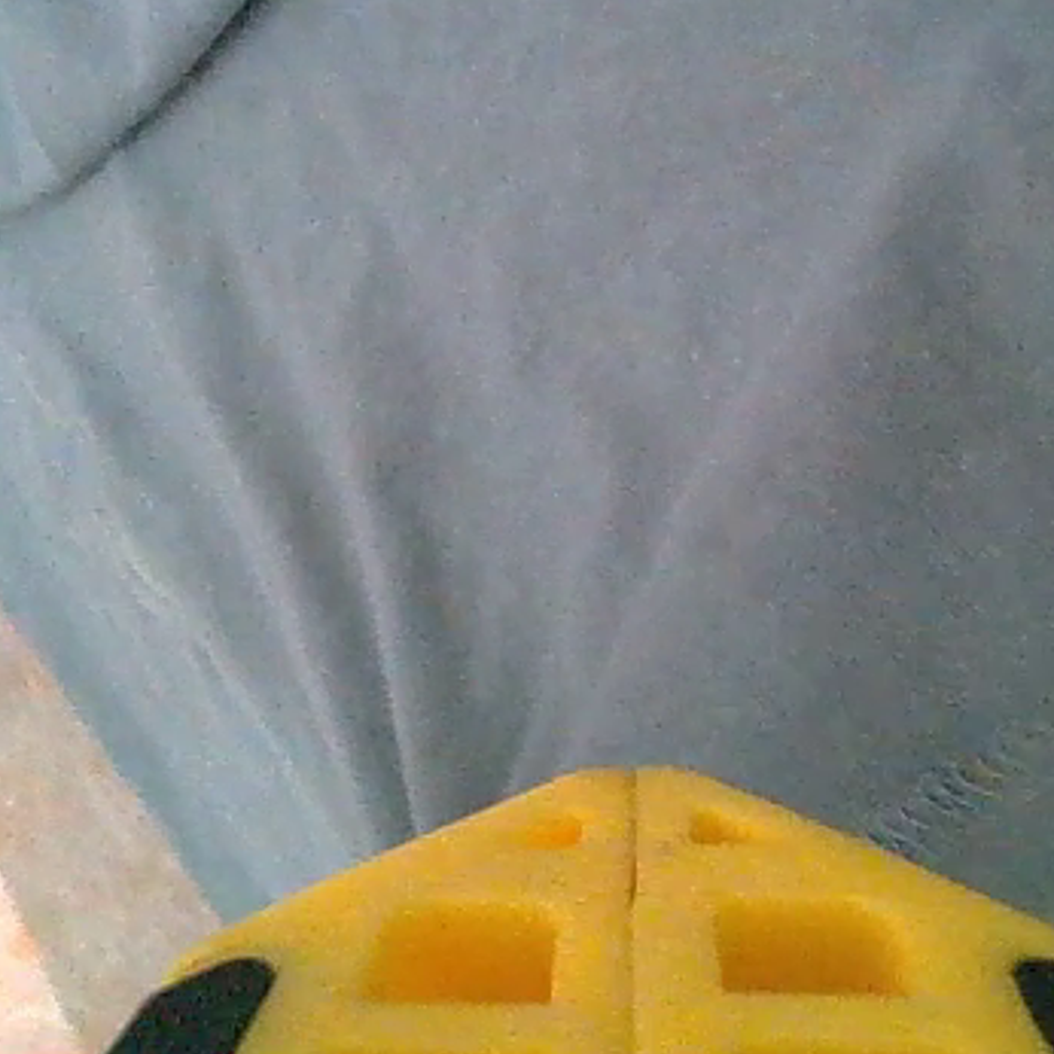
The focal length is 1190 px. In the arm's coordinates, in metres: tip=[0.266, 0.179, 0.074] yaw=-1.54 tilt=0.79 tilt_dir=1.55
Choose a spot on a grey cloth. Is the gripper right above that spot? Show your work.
Grey cloth: at (817, 233)
Spot straight below the gripper: (1010, 553)
Error right in the image ≈ -0.029 m
Error up in the image ≈ 0.031 m
Image right, in the arm's axes = (cos(yaw), sin(yaw)) = (cos(-1.54), sin(-1.54)) = (0.031, -1.000)
Image up, in the arm's axes = (-sin(yaw), cos(yaw)) = (1.000, 0.031)
Move = error right · image right + error up · image up = -0.029 · (0.031, -1.000) + 0.031 · (1.000, 0.031) = (0.030, 0.030) m
New position = tip + move = (0.266, 0.179) + (0.030, 0.030) = (0.296, 0.209) m
Distance to move = √(0.030² + 0.030²) = 0.042 m
Lined up (within 0.02 m)? 0.042 ≥ 0.02, so no
